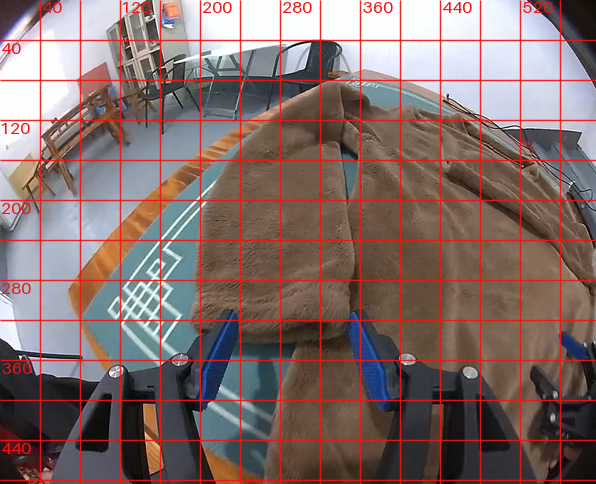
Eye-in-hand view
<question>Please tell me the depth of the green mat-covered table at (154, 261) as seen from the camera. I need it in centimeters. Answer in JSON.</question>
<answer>{"result_cm": 18.5}</answer>
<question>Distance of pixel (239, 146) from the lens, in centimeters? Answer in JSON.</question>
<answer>{"result_cm": 28.8}</answer>
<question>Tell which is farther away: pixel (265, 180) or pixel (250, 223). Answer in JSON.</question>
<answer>{"result": "pixel (265, 180)"}</answer>
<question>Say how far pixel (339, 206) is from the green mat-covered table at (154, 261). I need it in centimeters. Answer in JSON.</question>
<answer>{"result_cm": 17.6}</answer>
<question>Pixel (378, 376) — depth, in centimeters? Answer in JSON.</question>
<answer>{"result_cm": 6.8}</answer>
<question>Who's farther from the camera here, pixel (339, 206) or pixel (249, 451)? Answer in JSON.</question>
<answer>{"result": "pixel (339, 206)"}</answer>
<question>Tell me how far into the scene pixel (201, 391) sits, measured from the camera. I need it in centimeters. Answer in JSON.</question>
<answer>{"result_cm": 5.9}</answer>
